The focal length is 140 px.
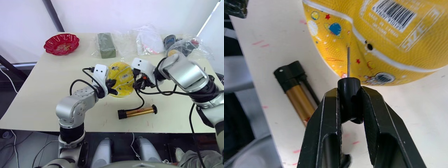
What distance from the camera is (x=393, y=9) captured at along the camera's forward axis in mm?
96

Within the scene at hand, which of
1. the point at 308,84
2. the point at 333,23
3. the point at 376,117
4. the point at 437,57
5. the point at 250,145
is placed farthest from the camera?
the point at 250,145

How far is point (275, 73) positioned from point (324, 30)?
0.368 feet

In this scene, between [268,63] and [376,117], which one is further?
[268,63]

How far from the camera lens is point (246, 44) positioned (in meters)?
0.25

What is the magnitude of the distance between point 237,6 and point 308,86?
0.485 feet

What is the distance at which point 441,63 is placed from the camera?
0.11 meters

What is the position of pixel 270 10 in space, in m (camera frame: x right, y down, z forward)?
(-0.117, -0.130, 0.246)

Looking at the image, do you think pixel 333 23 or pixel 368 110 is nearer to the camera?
pixel 368 110

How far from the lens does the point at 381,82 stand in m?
0.14

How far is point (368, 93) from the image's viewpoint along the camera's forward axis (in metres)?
0.08

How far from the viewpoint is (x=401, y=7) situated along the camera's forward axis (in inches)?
3.65

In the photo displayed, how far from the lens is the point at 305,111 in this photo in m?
0.20

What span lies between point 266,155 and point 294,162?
15.5 cm

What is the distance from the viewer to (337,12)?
0.446ft

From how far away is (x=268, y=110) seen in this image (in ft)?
0.80

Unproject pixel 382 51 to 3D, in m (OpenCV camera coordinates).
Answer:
(0.039, -0.025, 0.112)

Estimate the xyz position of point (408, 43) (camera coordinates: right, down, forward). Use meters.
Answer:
(0.054, -0.028, 0.100)

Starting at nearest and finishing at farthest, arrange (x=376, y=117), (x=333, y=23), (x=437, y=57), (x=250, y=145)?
(x=376, y=117), (x=437, y=57), (x=333, y=23), (x=250, y=145)

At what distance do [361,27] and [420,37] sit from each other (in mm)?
47

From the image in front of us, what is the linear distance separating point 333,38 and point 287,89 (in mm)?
107

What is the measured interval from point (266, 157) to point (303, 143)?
0.36 metres

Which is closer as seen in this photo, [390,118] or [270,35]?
[390,118]
